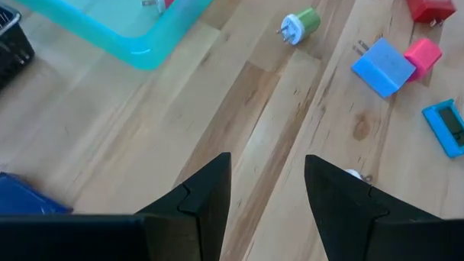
**Question:** Turn this picture through a half turn: is the blue block at [382, 66] then on the left or right of it?
**Answer:** left

**Question:** If horizontal pixel positions are counted from the image's left edge, is the blue block at [382, 66]'s value larger or smaller than the gripper's?
**Answer:** larger

**Question:** From the camera's view, which side of the gripper is the small pink block at [423, 54] not on, left or right?
**Answer:** left

